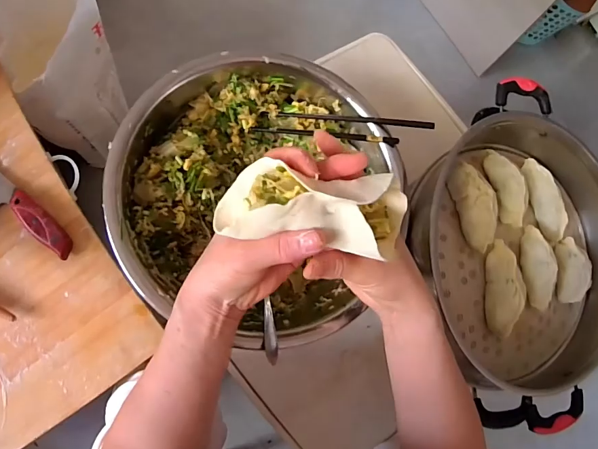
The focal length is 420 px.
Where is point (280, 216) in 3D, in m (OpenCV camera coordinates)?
(-0.012, -0.005, 0.286)

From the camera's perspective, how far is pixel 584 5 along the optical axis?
1054mm

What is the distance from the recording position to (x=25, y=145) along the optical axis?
1.473ft

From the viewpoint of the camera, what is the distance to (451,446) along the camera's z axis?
324 millimetres

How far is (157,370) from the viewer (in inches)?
12.40

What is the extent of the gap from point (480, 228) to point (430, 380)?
22.2 cm

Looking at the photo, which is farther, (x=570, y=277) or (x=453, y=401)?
(x=570, y=277)

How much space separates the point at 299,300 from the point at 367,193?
23.7cm

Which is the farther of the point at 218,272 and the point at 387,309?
the point at 387,309

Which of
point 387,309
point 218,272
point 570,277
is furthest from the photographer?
point 570,277

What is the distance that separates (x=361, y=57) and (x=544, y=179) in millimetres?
345

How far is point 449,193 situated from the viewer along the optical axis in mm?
513

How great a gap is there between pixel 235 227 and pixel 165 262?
19.0 centimetres

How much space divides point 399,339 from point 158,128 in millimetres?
368

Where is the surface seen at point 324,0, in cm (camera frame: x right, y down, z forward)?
(9.1, -69.4, 117.5)

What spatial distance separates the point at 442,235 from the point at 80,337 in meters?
0.446

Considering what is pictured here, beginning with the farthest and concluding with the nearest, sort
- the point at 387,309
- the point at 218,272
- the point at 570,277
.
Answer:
the point at 570,277, the point at 387,309, the point at 218,272

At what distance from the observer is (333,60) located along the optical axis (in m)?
0.624

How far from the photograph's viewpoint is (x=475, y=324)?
0.487 m

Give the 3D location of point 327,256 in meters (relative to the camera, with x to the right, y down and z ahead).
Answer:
(0.021, 0.024, 0.310)

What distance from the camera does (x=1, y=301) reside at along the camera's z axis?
0.396 meters

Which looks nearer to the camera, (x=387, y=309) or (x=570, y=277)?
(x=387, y=309)

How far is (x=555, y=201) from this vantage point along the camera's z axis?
49.5 cm
